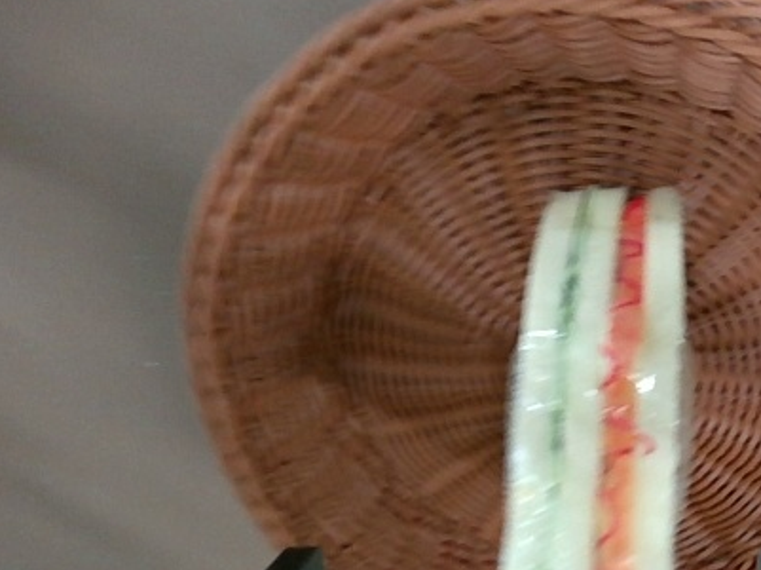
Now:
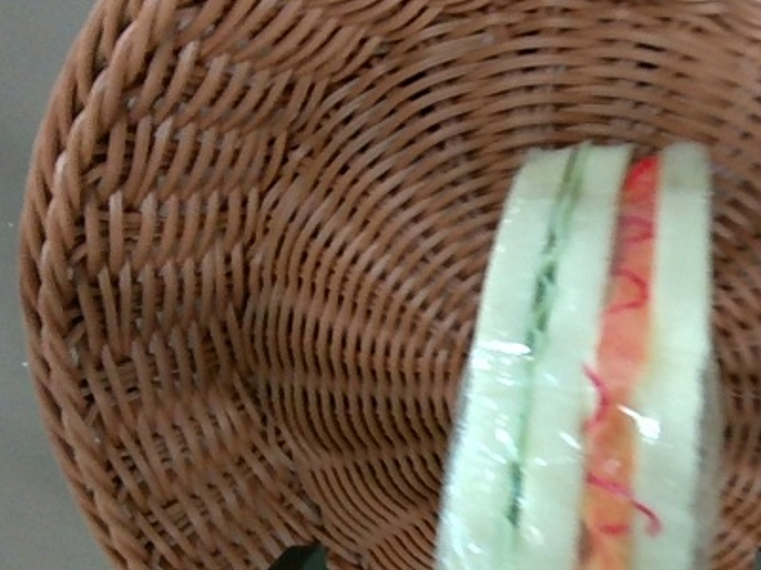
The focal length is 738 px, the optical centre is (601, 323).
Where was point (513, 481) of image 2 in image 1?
[554, 423]
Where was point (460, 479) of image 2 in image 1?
[518, 423]
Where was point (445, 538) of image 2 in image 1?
[513, 462]
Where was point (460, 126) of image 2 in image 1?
[493, 175]
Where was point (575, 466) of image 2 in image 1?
[596, 412]
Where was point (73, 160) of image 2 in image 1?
[229, 220]
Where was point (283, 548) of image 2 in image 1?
[366, 494]
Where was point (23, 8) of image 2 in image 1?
[155, 96]
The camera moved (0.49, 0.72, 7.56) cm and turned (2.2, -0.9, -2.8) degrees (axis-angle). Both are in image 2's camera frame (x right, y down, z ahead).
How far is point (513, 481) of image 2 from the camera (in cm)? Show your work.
Same point in image 1: (554, 423)
Lens distortion: small
Corrected for the turn = (554, 423) rotated by (-2.2, 0.9, 2.8) degrees = (560, 450)
Disparity in x = 560 − 513 = 47 px
Pixels from centre = 560 − 601 = -41 px
Depth = (focal length × move right − pixels from centre × move ahead) / disparity = (738 × 0.49 − (-41) × 7.56) / 47 = (361.62 − (-309.96)) / 47 = 671.58 / 47 = 14.3 cm
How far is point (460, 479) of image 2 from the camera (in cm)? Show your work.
Same point in image 1: (518, 423)
Lens distortion: small
Corrected for the turn = (518, 423) rotated by (-2.2, 0.9, 2.8) degrees = (524, 448)
Disparity in x = 524 − 460 = 64 px
Pixels from centre = 524 − 601 = -77 px
Depth = (focal length × move right − pixels from centre × move ahead) / disparity = (738 × 0.49 − (-77) × 7.56) / 64 = (361.62 − (-582.12)) / 64 = 943.74 / 64 = 14.7 cm
